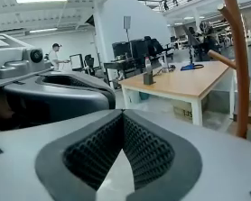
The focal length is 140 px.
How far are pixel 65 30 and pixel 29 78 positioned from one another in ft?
17.324

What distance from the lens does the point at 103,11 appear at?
10.917 feet

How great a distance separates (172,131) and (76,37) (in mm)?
5365

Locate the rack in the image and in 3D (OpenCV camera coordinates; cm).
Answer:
[234,26], at (26.9, -15.4, 24.2)

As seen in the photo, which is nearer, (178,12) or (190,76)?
(190,76)

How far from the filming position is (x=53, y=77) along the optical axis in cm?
15.9

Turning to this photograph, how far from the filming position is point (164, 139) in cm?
7.7

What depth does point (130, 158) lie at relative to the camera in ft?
0.380

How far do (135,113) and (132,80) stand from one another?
1526mm

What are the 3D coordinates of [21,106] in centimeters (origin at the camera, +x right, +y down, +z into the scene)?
(-9.9, 1.3, 12.0)

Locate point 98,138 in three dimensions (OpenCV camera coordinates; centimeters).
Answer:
(-1.7, 2.5, 9.3)

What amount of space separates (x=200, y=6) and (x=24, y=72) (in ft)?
21.629

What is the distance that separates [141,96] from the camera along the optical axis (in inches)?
111.28

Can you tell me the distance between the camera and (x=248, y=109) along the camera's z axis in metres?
0.322

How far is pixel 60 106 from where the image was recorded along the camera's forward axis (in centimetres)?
11.3

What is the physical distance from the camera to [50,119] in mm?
119

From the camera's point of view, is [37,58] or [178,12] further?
[178,12]

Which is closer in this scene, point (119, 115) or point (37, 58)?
point (119, 115)
